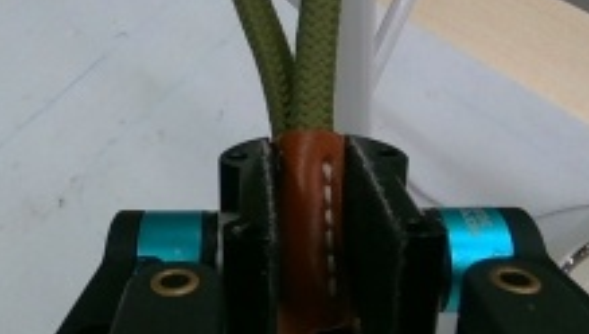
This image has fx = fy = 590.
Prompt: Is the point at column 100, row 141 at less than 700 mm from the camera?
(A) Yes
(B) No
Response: A

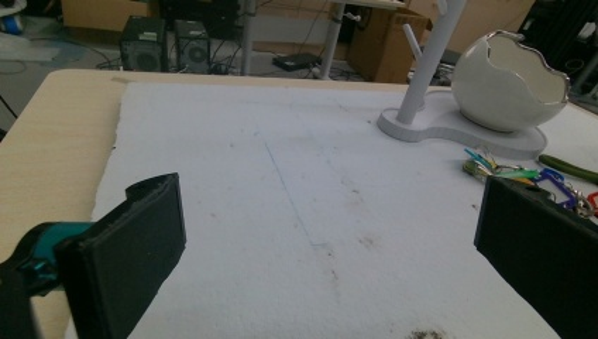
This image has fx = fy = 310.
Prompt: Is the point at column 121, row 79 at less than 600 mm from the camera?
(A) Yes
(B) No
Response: A

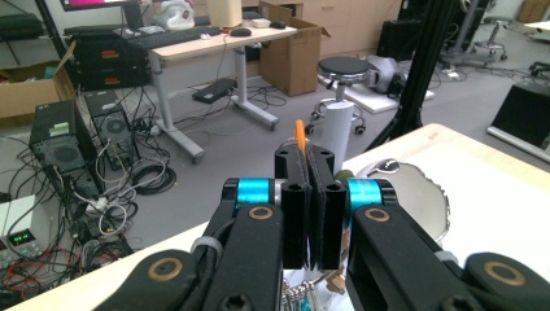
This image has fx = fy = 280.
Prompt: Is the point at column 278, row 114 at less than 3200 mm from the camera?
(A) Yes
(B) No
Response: A

